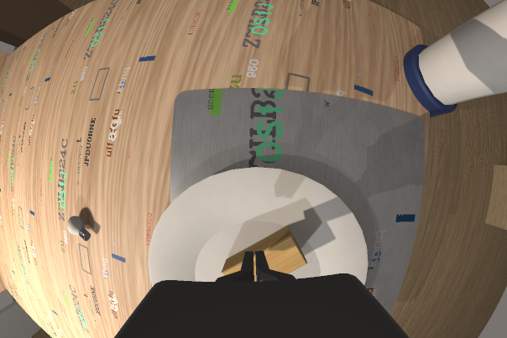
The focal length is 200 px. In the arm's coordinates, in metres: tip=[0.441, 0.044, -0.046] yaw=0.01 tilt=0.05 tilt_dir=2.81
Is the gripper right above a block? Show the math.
Block: at (275, 253)
Where the gripper would land: (255, 239)
Error right in the image ≈ 0.016 m
Error up in the image ≈ -0.002 m
Image right, in the arm's axes = (cos(yaw), sin(yaw)) = (cos(0.01), sin(0.01)) = (1.000, 0.010)
Image up, in the arm's axes = (-sin(yaw), cos(yaw)) = (-0.010, 1.000)
Move = error right * image right + error up * image up = 0.016 * (1.000, 0.010) + (-0.002) * (-0.010, 1.000) = (0.016, -0.002) m
New position = tip + move = (0.441, 0.044) + (0.016, -0.002) = (0.457, 0.042) m
Distance to move = sqrt(0.016^2 + (-0.002)^2) = 0.016 m
Lined up (within 0.02 m)? 0.016 < 0.02, so yes
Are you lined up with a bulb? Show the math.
Bulb: at (77, 227)
Where the gripper would land: (255, 239)
Error right in the image ≈ -0.213 m
Error up in the image ≈ 0.011 m
Image right, in the arm's axes = (cos(yaw), sin(yaw)) = (cos(0.01), sin(0.01)) = (1.000, 0.010)
Image up, in the arm's axes = (-sin(yaw), cos(yaw)) = (-0.010, 1.000)
Move = error right * image right + error up * image up = -0.213 * (1.000, 0.010) + 0.011 * (-0.010, 1.000) = (-0.213, 0.009) m
New position = tip + move = (0.441, 0.044) + (-0.213, 0.009) = (0.228, 0.053) m
Distance to move = sqrt((-0.213)^2 + 0.009^2) = 0.213 m
Lined up (within 0.02 m)? 0.213 >= 0.02, so no
